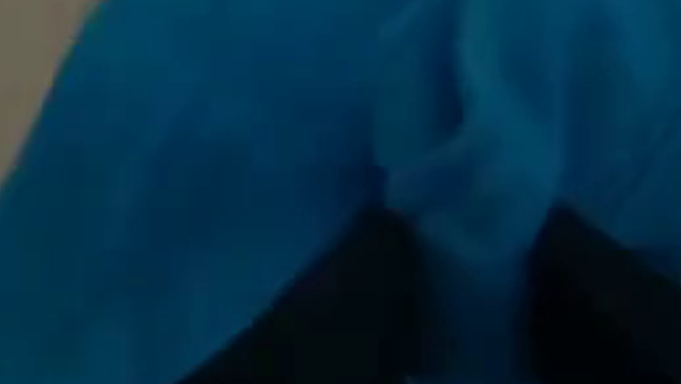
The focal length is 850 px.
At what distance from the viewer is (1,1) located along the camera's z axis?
15.0 centimetres

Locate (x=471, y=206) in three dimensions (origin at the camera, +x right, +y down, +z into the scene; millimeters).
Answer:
(16, 2, 106)

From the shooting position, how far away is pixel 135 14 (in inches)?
5.69

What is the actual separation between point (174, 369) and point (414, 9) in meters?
0.068

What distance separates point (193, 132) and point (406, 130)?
0.038m

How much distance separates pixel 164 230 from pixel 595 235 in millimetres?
73

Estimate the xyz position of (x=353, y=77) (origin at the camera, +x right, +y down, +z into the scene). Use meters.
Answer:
(0.002, -0.019, 0.136)

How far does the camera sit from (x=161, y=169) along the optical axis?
142mm

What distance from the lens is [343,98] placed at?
13.7 cm

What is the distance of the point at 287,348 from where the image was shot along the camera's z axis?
0.071 meters

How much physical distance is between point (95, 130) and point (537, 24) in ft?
0.244

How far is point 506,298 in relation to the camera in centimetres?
10.3

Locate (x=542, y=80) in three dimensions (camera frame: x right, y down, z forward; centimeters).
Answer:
(2.8, -1.6, 11.7)

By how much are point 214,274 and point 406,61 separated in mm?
46

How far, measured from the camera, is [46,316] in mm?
143

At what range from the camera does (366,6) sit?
0.449 feet

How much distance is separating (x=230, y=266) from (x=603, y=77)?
65 mm

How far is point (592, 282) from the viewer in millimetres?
84
